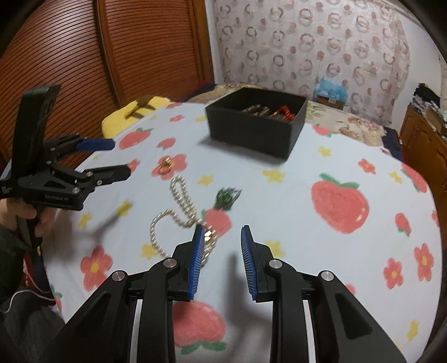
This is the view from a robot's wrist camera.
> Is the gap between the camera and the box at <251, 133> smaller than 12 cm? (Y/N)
N
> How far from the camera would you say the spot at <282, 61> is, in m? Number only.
1.47
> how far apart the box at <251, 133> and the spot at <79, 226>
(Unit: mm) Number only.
277
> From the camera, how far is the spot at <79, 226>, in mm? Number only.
179
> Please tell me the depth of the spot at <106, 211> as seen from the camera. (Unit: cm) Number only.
19
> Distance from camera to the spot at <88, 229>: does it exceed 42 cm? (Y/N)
N
